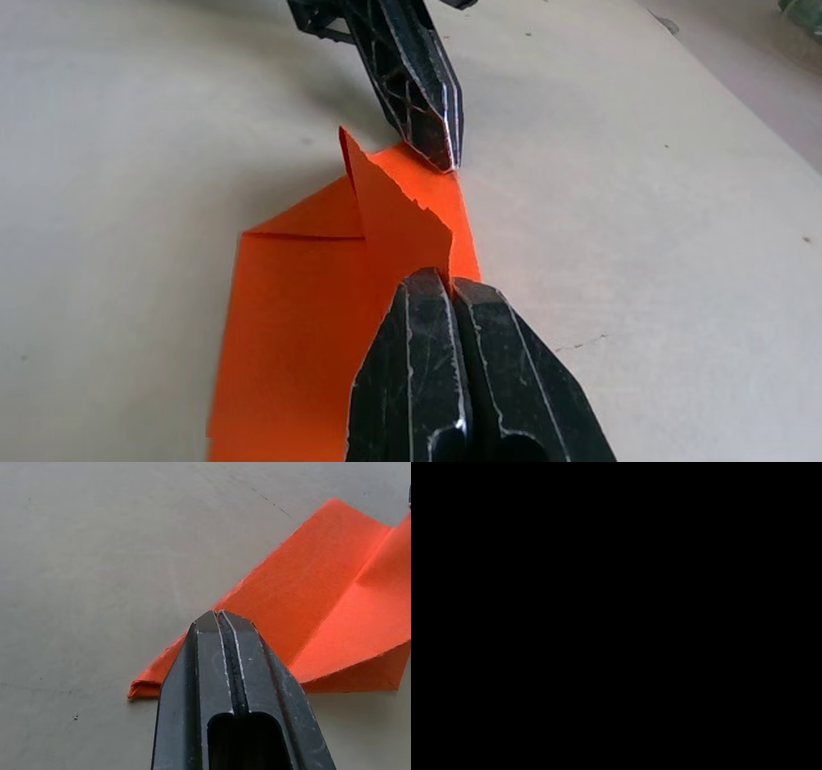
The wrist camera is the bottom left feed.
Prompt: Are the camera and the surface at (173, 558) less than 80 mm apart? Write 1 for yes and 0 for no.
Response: 0

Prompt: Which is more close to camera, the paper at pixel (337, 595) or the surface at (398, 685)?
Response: The surface at (398, 685).

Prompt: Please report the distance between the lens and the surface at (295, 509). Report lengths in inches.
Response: 5.9 in.

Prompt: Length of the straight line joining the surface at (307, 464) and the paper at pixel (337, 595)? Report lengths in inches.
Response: 3.1 in.

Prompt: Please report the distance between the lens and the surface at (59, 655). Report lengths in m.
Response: 0.083 m.

